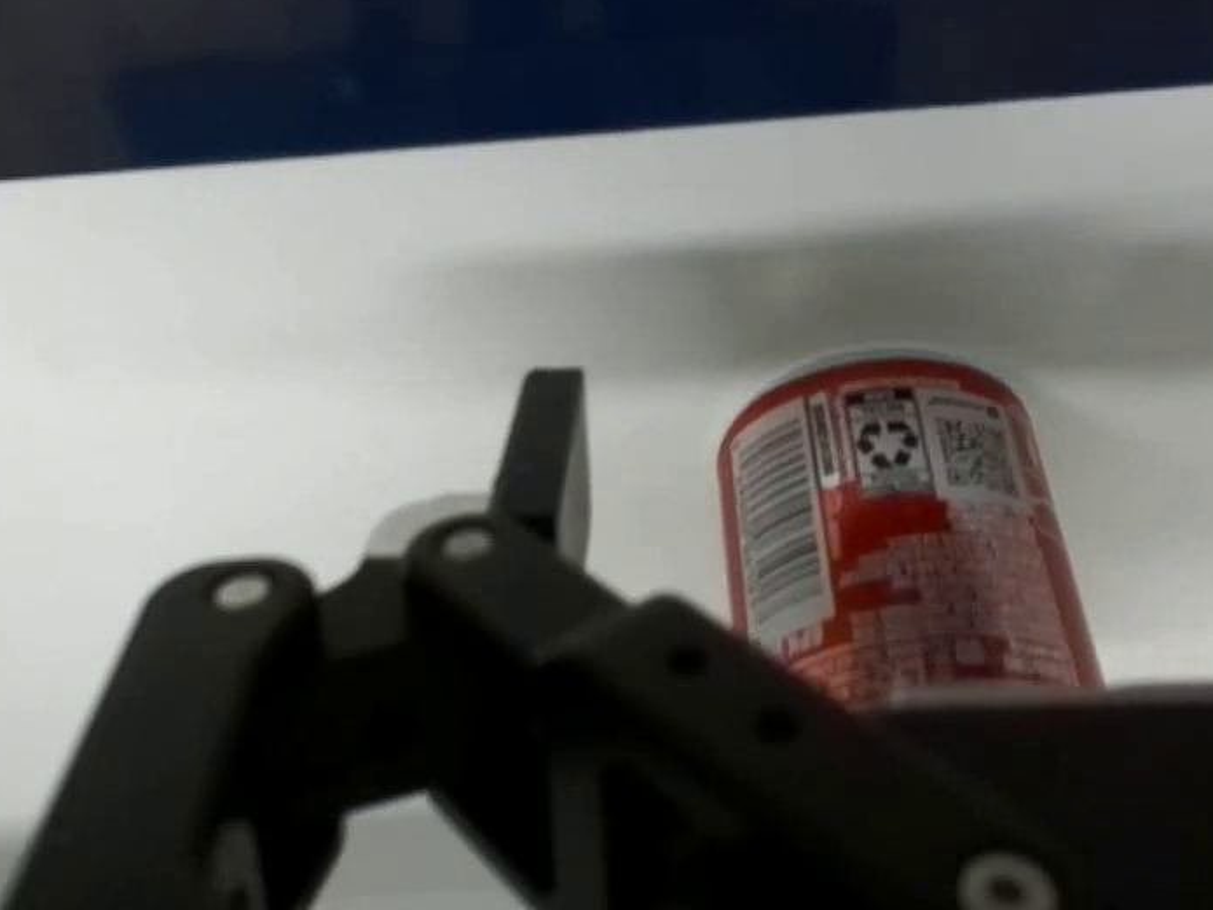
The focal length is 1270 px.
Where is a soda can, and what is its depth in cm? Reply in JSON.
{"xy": [904, 542], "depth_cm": 19.0}
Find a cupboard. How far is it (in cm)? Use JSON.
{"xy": [84, 388], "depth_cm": 21.2}
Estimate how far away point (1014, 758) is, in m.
0.09
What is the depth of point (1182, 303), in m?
0.21
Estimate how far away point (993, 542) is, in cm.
19.3
